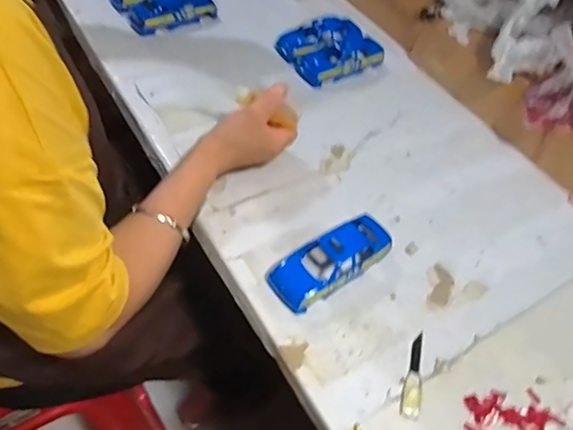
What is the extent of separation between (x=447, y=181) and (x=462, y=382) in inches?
9.76

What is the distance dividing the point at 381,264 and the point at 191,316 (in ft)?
0.931

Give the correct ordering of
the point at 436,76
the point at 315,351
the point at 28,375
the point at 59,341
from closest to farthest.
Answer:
the point at 59,341 → the point at 315,351 → the point at 28,375 → the point at 436,76

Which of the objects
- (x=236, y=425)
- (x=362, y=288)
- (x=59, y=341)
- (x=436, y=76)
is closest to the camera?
(x=59, y=341)

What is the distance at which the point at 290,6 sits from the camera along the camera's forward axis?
2.625 ft

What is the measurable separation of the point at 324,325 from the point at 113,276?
0.193 meters

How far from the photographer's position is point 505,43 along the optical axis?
59.7cm

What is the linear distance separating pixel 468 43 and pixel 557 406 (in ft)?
1.527

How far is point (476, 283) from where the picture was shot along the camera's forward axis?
493mm

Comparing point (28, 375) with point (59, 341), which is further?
point (28, 375)

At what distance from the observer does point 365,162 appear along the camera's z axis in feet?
1.932

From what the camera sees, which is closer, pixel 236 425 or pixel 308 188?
pixel 308 188

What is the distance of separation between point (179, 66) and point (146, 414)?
0.660 metres

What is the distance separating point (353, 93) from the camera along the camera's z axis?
26.20 inches

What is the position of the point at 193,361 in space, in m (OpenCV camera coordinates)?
(-0.133, 0.209, 0.676)

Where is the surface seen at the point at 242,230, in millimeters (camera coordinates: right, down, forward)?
(-46, 16, 502)

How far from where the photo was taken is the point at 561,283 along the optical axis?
1.682ft

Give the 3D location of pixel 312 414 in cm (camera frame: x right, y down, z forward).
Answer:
(2.2, 16.8, 40.2)

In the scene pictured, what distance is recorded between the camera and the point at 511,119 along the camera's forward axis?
63.2cm

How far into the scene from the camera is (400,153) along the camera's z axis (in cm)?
60.5

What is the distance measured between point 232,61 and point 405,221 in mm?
328

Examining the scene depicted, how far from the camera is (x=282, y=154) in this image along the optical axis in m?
0.565

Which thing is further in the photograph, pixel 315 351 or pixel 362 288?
pixel 362 288
